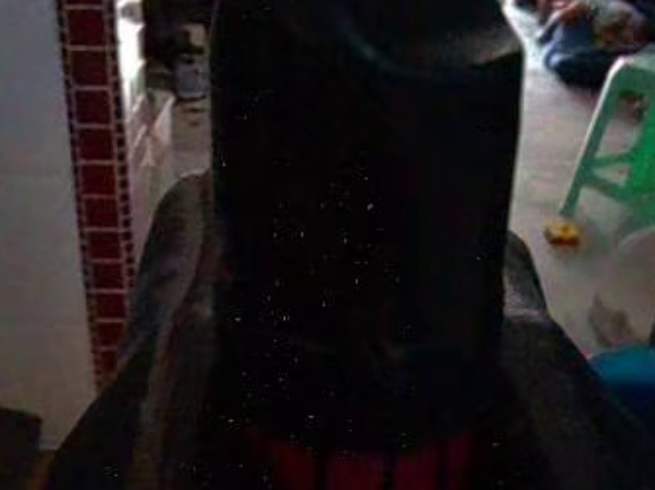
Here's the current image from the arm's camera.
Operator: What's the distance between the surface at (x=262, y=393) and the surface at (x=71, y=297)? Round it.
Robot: My estimate is 41 inches.
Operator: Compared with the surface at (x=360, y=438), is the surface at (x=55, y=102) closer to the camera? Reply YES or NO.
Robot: NO
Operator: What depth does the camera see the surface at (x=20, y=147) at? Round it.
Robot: 37 inches.
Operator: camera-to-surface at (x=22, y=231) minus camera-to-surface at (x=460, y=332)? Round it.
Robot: Around 37 inches deeper.
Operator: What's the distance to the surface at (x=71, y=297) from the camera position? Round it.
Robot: 41 inches.
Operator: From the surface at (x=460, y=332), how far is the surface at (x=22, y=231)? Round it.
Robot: 40 inches
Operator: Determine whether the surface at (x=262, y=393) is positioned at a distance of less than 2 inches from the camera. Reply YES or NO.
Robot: NO
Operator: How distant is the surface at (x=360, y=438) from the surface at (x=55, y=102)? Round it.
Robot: Somewhere around 37 inches.
